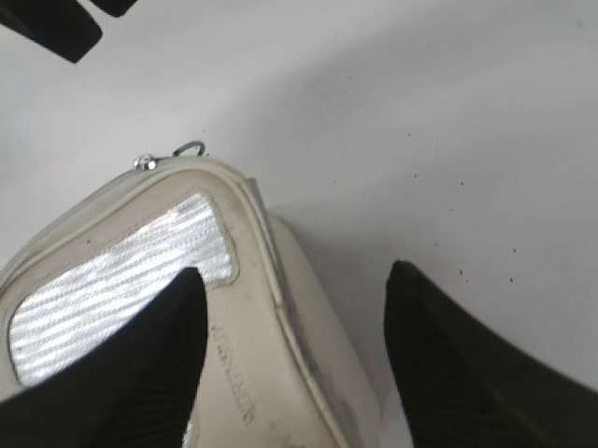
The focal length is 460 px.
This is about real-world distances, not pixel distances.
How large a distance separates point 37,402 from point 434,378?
66 mm

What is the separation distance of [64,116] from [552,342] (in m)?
0.383

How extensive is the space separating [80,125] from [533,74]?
1.094 feet

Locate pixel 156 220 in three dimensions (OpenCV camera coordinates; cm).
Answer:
(-6.8, 0.7, 21.5)

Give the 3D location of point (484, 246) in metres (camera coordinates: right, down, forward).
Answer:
(0.116, 0.025, 0.291)

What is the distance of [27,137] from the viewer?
374mm

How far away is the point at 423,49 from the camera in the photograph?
12.69 inches

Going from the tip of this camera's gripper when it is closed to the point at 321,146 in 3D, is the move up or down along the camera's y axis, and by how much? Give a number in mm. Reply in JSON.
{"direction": "up", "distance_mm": 69}

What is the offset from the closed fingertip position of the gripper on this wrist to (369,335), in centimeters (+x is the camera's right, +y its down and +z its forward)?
(4.5, 5.8, 17.5)

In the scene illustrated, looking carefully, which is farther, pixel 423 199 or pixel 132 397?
pixel 423 199

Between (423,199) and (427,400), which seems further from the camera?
(423,199)

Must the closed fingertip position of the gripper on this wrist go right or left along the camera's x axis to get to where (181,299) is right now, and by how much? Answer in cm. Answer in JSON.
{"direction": "left", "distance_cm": 2.5}

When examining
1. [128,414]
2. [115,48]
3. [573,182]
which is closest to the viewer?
[128,414]

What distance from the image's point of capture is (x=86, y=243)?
22.0cm

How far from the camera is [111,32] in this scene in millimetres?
376

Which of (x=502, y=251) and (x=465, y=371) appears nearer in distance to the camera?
(x=465, y=371)

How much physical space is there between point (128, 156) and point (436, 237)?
0.234 meters

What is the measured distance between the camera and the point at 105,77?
369 millimetres

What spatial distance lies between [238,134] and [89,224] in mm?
143

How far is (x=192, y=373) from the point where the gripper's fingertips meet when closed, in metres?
0.031

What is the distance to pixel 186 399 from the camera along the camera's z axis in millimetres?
103

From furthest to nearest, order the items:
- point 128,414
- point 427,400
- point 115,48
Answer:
point 115,48 > point 427,400 > point 128,414

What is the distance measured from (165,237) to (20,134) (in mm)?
243

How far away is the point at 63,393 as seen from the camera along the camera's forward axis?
6.8 centimetres

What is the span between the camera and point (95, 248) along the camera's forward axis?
21.9 cm

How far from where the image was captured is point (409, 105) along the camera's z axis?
1.040ft

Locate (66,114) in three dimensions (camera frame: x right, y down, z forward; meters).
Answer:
(-0.188, -0.074, 0.370)
